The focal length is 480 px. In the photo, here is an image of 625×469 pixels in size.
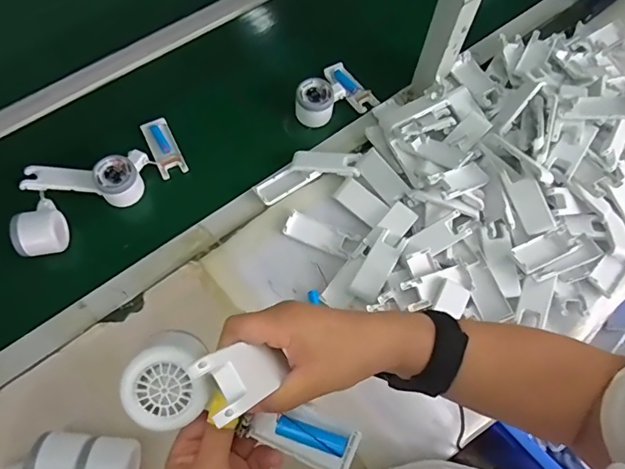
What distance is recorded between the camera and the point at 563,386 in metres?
0.350

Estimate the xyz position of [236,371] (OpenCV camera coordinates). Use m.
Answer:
(-0.046, 0.082, 0.285)

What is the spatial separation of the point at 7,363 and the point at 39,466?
0.145 metres

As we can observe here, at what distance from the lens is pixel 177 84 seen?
0.936 m

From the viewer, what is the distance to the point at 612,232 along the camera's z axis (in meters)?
0.660

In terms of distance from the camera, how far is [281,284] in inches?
24.80

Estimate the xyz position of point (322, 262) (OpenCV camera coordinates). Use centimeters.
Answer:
(1.4, 3.9, 65.8)

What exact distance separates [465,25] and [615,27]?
0.328 metres

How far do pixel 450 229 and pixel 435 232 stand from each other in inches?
0.82

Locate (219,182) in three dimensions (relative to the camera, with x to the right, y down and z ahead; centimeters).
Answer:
(-14.0, -7.9, 71.7)

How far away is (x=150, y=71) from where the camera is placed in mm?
924

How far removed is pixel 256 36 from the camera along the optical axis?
864 millimetres

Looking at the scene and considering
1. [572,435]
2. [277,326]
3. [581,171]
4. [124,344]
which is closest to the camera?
[277,326]

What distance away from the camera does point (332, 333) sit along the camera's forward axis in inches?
12.60

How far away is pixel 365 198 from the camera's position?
0.679 metres

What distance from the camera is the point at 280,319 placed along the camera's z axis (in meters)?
0.316

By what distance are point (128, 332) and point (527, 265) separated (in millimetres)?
513

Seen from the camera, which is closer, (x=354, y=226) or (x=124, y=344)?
(x=124, y=344)

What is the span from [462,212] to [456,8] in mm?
264

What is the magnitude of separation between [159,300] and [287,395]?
361 mm

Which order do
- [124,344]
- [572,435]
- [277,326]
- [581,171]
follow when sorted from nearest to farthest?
[277,326], [572,435], [124,344], [581,171]

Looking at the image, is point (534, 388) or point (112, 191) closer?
point (534, 388)

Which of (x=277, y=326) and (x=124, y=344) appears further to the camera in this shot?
(x=124, y=344)
